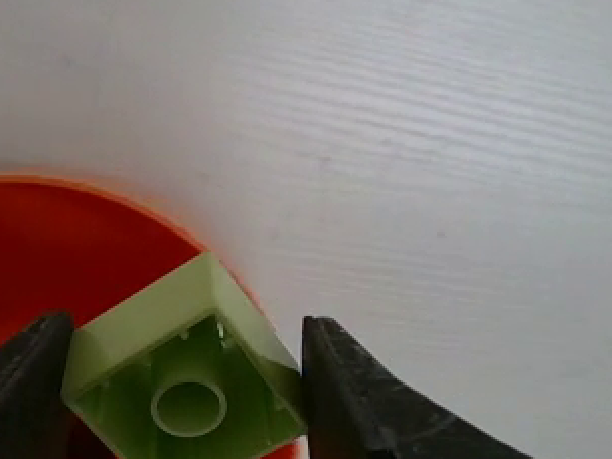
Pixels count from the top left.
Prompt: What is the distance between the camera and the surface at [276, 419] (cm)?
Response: 13.7

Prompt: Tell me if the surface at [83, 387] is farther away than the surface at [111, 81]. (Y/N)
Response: N

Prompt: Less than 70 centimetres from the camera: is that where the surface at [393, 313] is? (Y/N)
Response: Y

